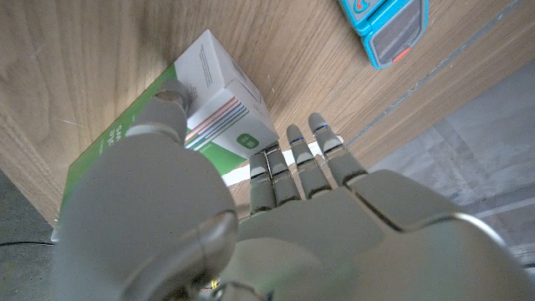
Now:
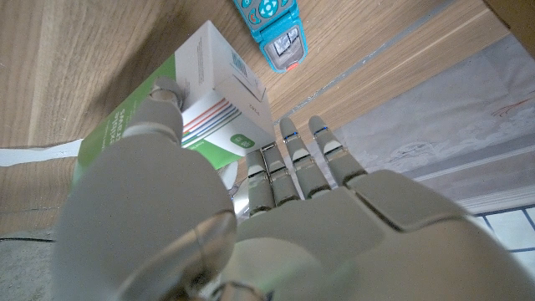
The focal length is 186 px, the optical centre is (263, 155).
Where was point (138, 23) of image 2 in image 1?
hidden
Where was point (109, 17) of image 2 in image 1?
hidden
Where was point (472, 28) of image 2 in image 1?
out of view
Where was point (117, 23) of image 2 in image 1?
hidden
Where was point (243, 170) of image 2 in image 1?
hidden
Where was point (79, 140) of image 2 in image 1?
hidden
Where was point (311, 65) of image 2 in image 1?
[418, 47]
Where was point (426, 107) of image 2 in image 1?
out of view
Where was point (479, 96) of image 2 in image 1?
out of view
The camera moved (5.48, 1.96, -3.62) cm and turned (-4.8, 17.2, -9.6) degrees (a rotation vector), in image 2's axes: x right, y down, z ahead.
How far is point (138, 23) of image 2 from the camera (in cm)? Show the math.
Match in image 1: hidden, so can't triangulate
Depth by eye: about 17.4 cm
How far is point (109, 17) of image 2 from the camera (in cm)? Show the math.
Match in image 1: hidden, so can't triangulate
Depth by eye: about 16.3 cm
